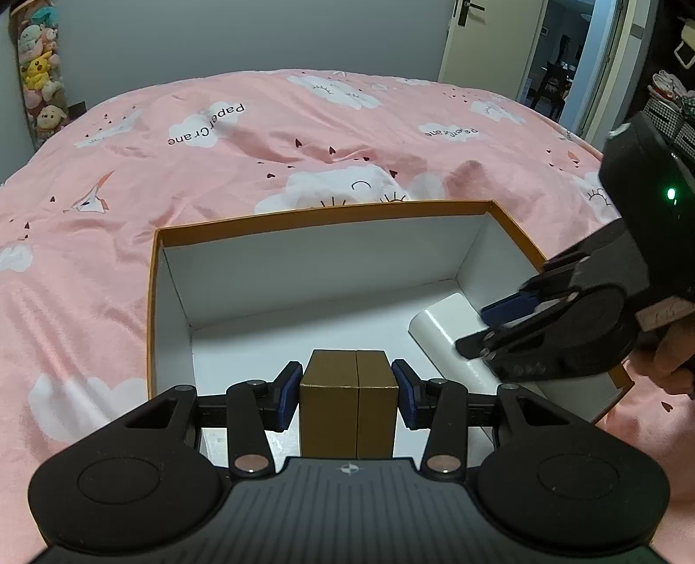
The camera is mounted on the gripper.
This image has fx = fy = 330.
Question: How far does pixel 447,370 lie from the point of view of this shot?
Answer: ~27.0 cm

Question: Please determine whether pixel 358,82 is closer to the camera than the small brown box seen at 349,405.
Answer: no

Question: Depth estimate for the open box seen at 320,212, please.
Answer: ~23.9 cm

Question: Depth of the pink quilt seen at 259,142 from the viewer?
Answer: ~51.0 cm

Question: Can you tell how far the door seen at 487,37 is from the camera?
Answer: ~158.9 cm

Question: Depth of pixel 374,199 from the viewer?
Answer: ~38.4 cm

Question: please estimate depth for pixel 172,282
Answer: ~22.8 cm

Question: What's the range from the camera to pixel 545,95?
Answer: ~337.4 cm

